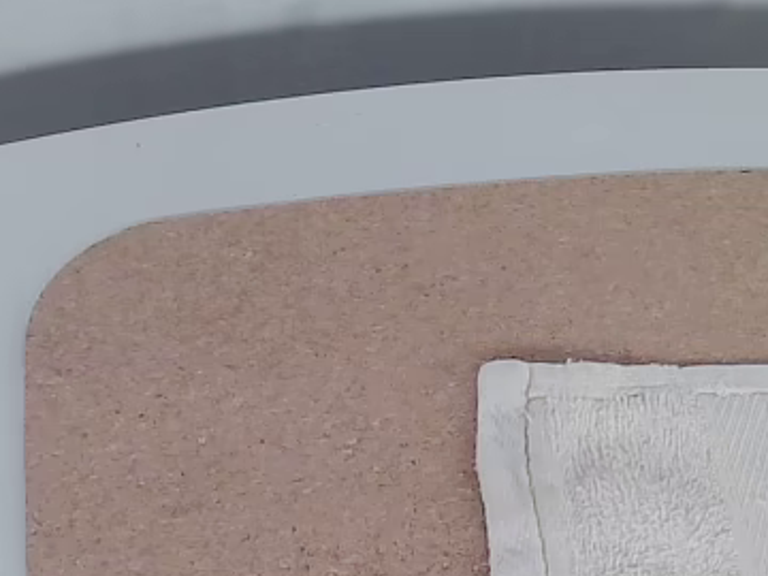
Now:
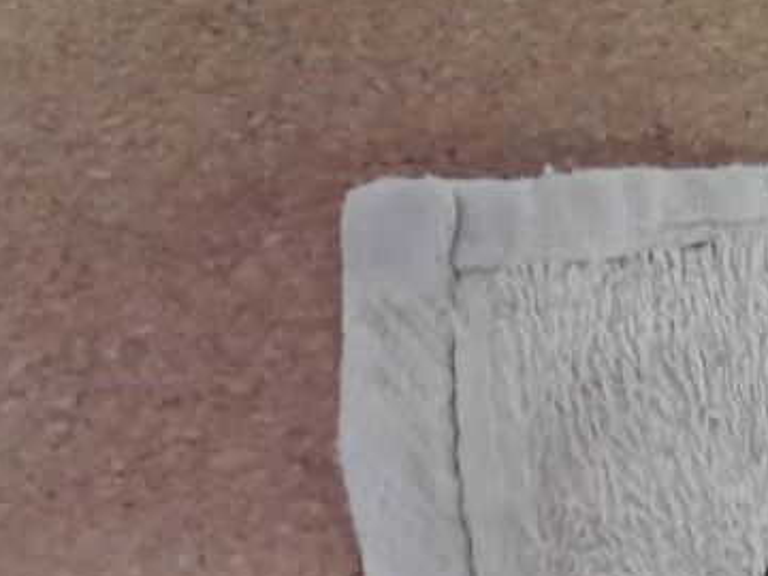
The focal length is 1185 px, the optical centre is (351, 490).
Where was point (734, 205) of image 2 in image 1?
[654, 378]
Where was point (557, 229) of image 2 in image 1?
[573, 384]
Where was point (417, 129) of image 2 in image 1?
[512, 340]
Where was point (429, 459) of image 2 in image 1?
[516, 471]
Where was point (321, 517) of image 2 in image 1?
[467, 492]
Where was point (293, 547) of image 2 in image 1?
[454, 503]
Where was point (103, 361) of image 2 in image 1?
[368, 422]
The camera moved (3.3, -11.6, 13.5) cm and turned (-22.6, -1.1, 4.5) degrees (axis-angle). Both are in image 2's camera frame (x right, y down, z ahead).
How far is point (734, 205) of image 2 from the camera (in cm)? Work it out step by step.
Same point in image 1: (654, 378)
Lens distortion: too large to triangulate
Estimated depth ≈ 13.1 cm
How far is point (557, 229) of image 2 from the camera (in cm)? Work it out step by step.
Same point in image 1: (573, 384)
Lens distortion: too large to triangulate
Estimated depth ≈ 13.1 cm
